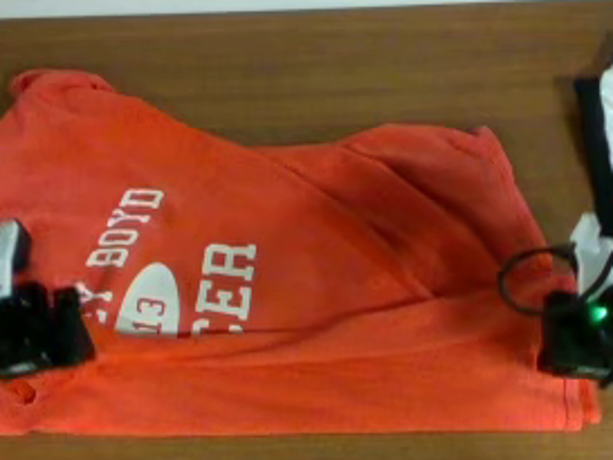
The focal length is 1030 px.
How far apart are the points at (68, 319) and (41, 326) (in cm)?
2.6
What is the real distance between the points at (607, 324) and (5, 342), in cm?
46.0
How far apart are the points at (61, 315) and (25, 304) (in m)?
0.03
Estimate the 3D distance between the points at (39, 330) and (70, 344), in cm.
2.7
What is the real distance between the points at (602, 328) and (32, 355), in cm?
43.9
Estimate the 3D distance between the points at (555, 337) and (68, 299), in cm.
38.9
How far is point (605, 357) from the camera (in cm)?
82.5
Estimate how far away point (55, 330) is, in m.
0.78
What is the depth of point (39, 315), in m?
0.77
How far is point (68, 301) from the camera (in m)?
0.80
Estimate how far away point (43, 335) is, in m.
0.76
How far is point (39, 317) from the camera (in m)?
0.77
